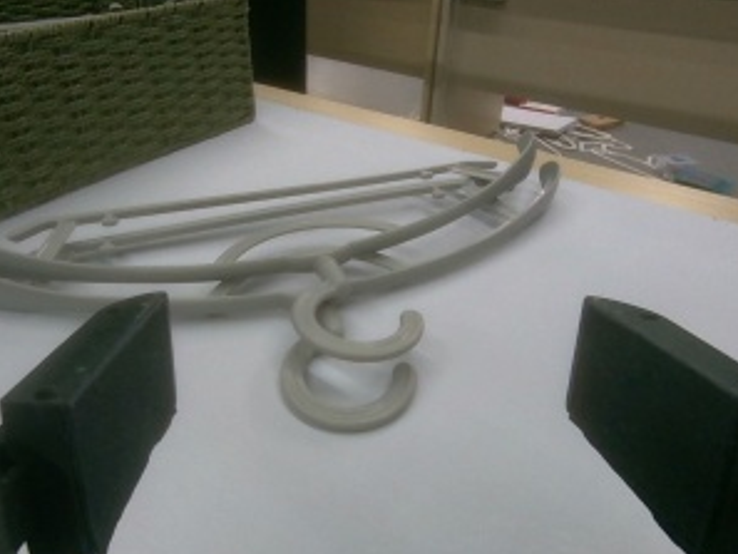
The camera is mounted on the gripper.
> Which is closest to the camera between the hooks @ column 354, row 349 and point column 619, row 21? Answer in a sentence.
Looking at the hooks @ column 354, row 349 and point column 619, row 21, the camera sits closer to the hooks @ column 354, row 349.
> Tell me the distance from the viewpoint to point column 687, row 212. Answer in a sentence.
Point column 687, row 212 lies at roughly 0.416 m from the camera.
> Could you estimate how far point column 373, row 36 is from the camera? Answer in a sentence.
From the viewpoint of this photo, point column 373, row 36 is 1.840 m away.
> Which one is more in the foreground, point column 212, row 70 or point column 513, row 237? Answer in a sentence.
Looking at point column 212, row 70 and point column 513, row 237, what sits nearer the lens is point column 513, row 237.
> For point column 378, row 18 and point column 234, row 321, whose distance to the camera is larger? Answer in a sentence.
When point column 378, row 18 and point column 234, row 321 are compared by camera distance, the farther is point column 378, row 18.
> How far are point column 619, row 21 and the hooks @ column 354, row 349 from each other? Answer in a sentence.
Between point column 619, row 21 and the hooks @ column 354, row 349, the distance is 1.539 m.
